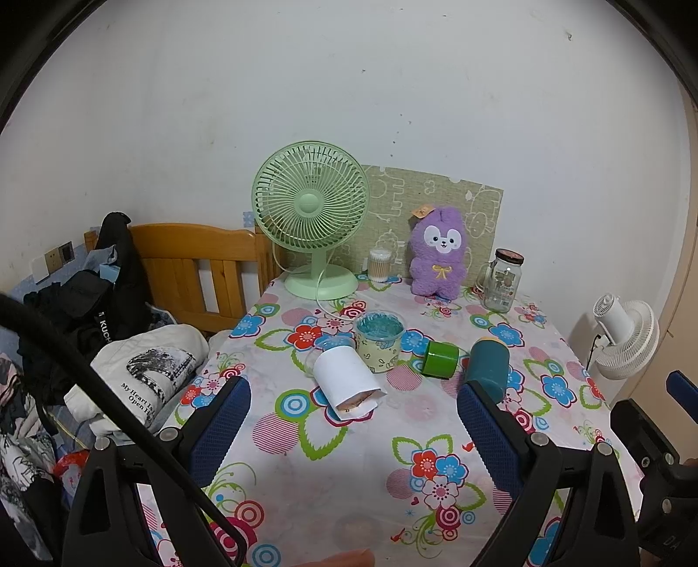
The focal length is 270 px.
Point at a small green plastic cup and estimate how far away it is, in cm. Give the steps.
Location: (442, 355)
Opposite edges: (437, 377), (445, 342)
Size in pixels = √((445 - 437)² + (377 - 342)²) = 36 px
Physical size ≈ 5.3 cm
Depth = focal length × physical size / size in pixels = 270 × 5.3 / 36 = 39.8 cm
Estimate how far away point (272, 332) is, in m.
0.464
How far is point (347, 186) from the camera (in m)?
0.446
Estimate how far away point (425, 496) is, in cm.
22.2
